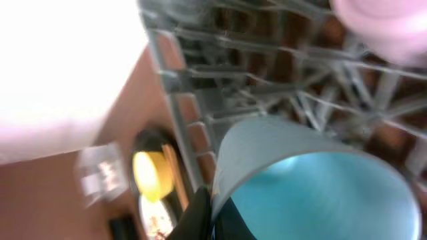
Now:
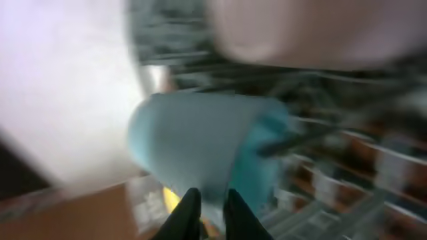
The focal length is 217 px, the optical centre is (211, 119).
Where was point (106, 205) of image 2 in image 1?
[48, 173]
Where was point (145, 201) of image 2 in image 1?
[98, 171]
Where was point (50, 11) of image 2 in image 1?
out of view
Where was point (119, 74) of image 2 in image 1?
[105, 26]
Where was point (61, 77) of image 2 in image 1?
[36, 12]
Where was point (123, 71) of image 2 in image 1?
[110, 23]
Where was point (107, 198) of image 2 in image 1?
[50, 165]
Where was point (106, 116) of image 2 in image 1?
[75, 72]
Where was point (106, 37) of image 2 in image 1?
out of view
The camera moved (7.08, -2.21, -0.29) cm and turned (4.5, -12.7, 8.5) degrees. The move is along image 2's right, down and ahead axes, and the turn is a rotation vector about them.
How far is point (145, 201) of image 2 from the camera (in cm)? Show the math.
Same point in image 1: (98, 171)
Lens distortion: small
Corrected for the turn = (98, 171) rotated by (-4.5, 12.7, -8.5) degrees = (161, 196)
Shift in x = 161 - 145 = 16 px
Pixels from centre = 161 - 211 = -50 px
Depth = (focal length × move right - pixels from centre × move ahead) / shift = (217 × 7.08 - (-50) × (-0.29)) / 16 = (1536.36 - 14.5) / 16 = 1521.86 / 16 = 95.1 cm
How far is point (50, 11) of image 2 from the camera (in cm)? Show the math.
Same point in image 1: out of view, so can't triangulate
Depth by eye ≈ 30.4 cm
